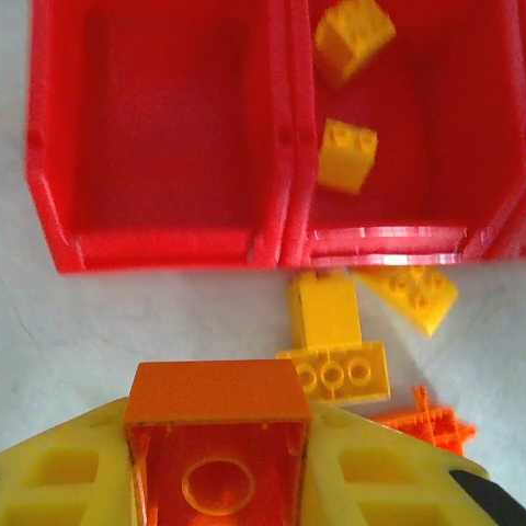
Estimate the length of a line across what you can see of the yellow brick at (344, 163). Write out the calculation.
Actual size ≈ 3.7 cm
Edge pixels: (338, 189), (354, 126)
Size in the image = √((354 - 338)² + (189 - 126)²) = 65 px
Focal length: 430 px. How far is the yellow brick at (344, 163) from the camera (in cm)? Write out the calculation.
Depth = focal length × actual size / size in the image = 430 × 3.7 / 65 = 24.5 cm
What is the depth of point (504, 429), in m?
0.271
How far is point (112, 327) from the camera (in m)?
0.258
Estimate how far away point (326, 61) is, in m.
0.270
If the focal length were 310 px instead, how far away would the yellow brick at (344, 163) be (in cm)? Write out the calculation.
Depth = focal length × actual size / size in the image = 310 × 3.7 / 65 = 17.6 cm
